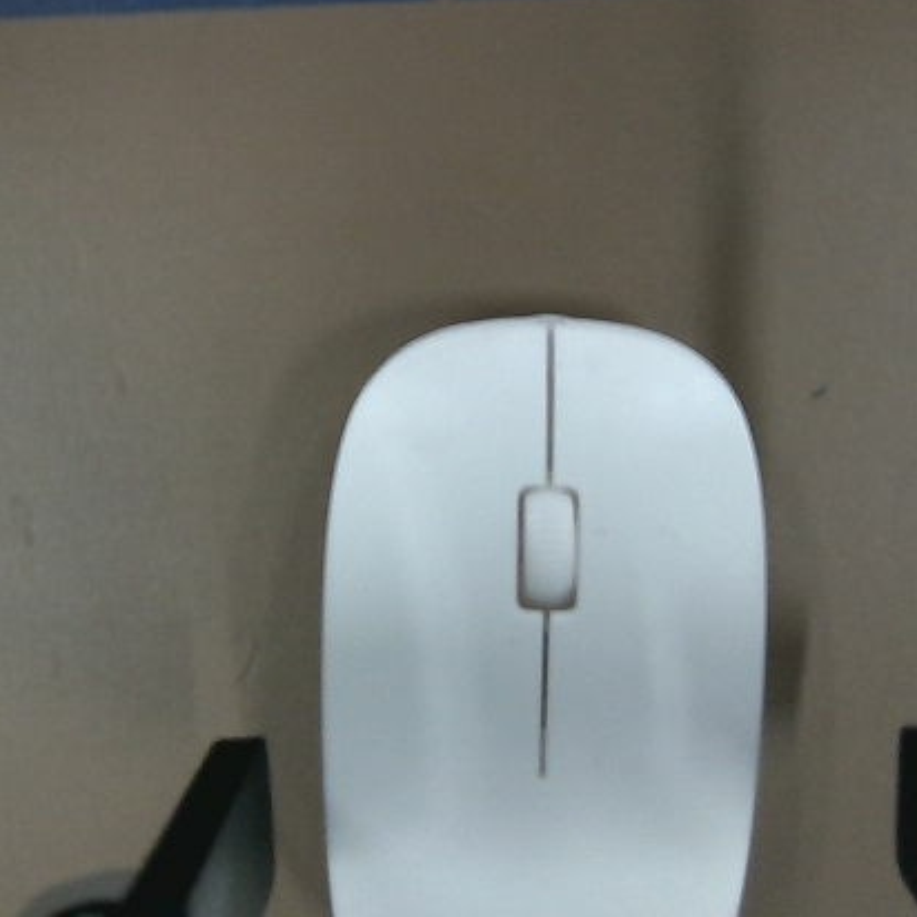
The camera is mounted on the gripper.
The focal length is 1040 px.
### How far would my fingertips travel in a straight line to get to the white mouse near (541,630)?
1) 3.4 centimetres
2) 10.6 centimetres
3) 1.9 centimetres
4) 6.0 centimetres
1

